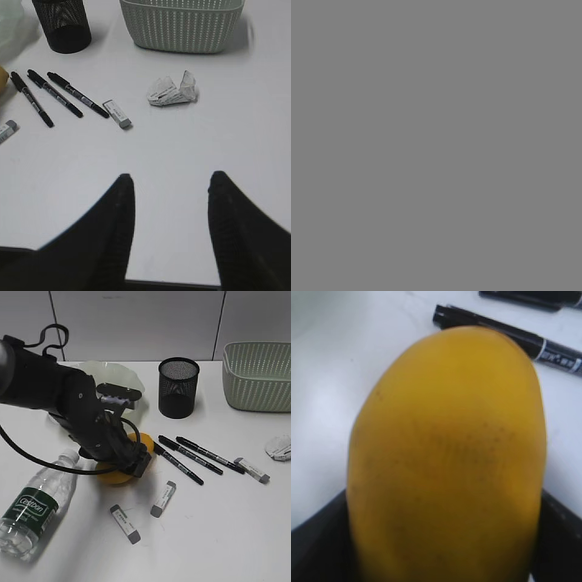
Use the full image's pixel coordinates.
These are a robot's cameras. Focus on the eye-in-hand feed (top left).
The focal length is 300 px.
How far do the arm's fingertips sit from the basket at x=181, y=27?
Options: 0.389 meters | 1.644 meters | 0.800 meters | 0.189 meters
0.389 meters

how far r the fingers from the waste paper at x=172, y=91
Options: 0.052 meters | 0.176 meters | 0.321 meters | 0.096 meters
0.321 meters

